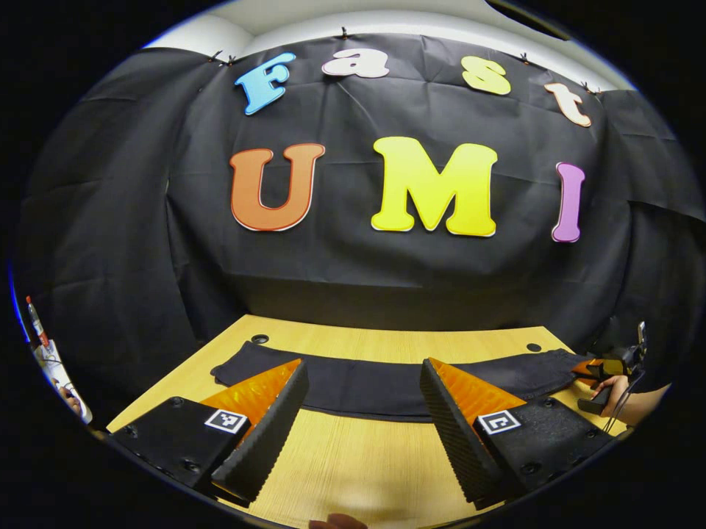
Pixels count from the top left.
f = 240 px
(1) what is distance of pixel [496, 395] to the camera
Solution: 8.1 centimeters.
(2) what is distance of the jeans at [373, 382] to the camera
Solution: 45.2 centimeters.
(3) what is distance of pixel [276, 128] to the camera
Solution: 60.6 centimeters.
